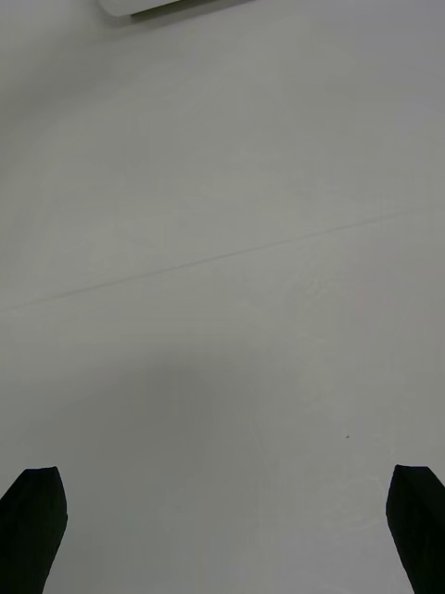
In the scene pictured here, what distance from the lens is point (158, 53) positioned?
55.8 centimetres

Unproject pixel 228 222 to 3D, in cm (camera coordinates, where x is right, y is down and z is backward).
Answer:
(1.2, -8.7, -41.9)

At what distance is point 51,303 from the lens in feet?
1.33

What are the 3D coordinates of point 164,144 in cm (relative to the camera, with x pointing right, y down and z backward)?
(-7.0, -20.4, -48.0)

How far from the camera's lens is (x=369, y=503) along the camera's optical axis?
0.966ft

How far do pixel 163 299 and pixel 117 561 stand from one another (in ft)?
0.78

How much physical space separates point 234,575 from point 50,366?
10.09 inches

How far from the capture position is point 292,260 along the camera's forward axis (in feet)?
1.28

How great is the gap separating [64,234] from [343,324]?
0.34 meters

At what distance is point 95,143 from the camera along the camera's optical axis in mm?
498

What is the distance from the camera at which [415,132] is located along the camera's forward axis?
0.43 meters

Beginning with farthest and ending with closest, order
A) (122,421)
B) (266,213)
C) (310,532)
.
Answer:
(266,213) > (122,421) > (310,532)

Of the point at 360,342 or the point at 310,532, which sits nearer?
the point at 310,532

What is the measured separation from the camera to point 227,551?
29.4cm

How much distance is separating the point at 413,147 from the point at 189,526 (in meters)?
0.47

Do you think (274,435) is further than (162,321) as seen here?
No

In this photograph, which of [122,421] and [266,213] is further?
[266,213]

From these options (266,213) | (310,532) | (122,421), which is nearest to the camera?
(310,532)

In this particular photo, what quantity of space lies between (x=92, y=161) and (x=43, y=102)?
0.16m

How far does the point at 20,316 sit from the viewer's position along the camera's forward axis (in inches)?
15.98

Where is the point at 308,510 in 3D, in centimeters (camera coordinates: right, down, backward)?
(7.5, 17.5, -29.8)

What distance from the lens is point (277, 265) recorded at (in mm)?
389

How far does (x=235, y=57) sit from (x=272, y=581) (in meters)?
0.63
